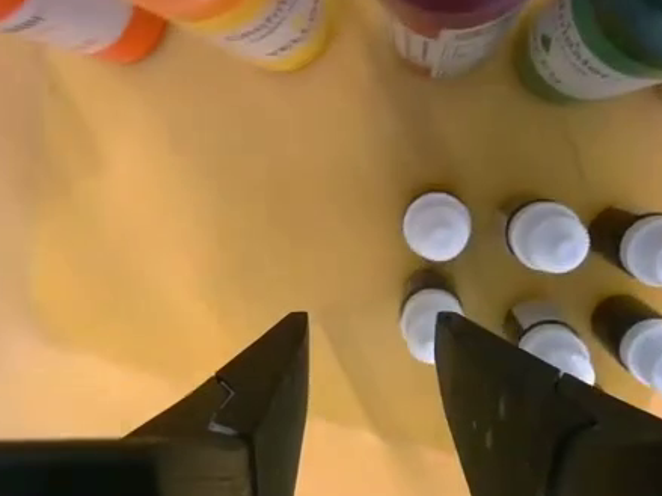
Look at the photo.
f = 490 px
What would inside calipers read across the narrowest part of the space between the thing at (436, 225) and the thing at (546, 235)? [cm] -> 1.2 cm.
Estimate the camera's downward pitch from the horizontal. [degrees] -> 75°.
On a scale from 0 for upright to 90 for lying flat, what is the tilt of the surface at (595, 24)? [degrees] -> 5°.
